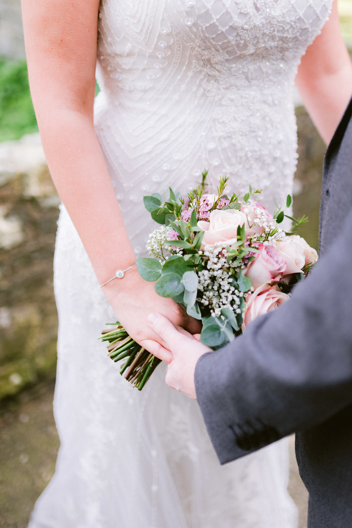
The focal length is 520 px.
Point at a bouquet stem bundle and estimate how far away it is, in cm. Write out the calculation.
Pixel: (132, 355)
Opposite edges: (107, 323), (148, 379)
Span in pixels = √((148 − 107)² + (379 − 323)²) = 69 px
Real span ≈ 10.8 cm
Distance from the camera = focal length × real span / span in pixels = 520 × 10.8 / 69 = 81.4 cm
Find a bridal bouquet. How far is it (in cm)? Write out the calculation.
Pixel: (214, 267)
Opposite edges: (108, 354), (290, 204)
Span in pixels = √((290 − 108)² + (354 − 204)²) = 236 px
Real span ≈ 31.5 cm
Distance from the camera = focal length × real span / span in pixels = 520 × 31.5 / 236 = 69.4 cm
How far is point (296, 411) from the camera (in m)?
0.547
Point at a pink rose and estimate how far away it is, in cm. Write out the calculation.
Pixel: (222, 226)
Opposite edges: (203, 237), (244, 214)
Span in pixels = √((244 − 203)² + (237 − 214)²) = 47 px
Real span ≈ 6.2 cm
Distance from the camera = focal length × real span / span in pixels = 520 × 6.2 / 47 = 68.6 cm
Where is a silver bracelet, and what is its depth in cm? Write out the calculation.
Pixel: (118, 274)
Opposite edges: (100, 286), (135, 264)
Span in pixels = √((135 − 100)² + (286 − 264)²) = 41 px
Real span ≈ 6.3 cm
Distance from the camera = focal length × real span / span in pixels = 520 × 6.3 / 41 = 79.9 cm
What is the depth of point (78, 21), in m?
0.749
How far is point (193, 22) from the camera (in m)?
0.759
